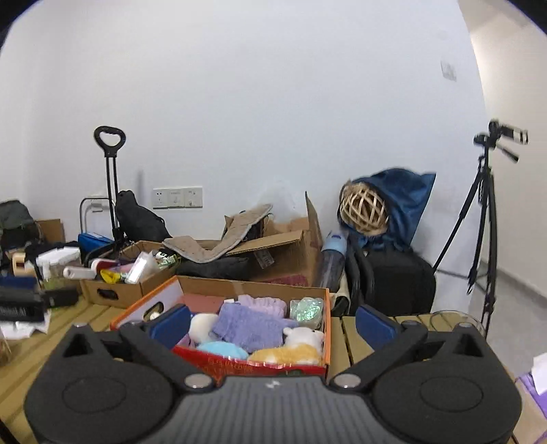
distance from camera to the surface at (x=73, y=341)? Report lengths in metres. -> The surface at (x=73, y=341) appears at a camera distance of 0.065 metres.
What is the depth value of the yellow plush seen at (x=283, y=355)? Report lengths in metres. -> The yellow plush seen at (x=283, y=355) appears at a camera distance of 0.304 metres.
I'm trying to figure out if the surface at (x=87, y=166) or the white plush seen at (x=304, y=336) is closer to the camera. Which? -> Of the two, the surface at (x=87, y=166) and the white plush seen at (x=304, y=336), the one nearest the camera is the white plush seen at (x=304, y=336).
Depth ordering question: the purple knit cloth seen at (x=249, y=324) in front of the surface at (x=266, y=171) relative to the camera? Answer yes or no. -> yes
